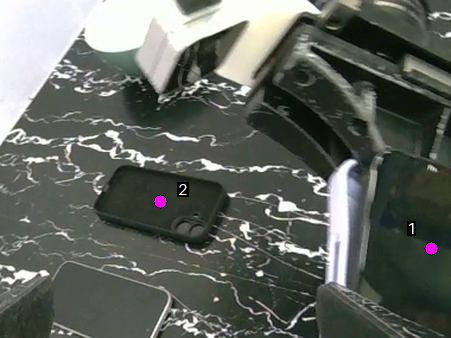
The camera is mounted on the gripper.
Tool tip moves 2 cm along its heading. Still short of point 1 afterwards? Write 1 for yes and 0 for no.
1

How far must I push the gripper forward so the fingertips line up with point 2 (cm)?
~29.0 cm

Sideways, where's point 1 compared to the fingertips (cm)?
9.9 cm right

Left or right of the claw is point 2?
Left

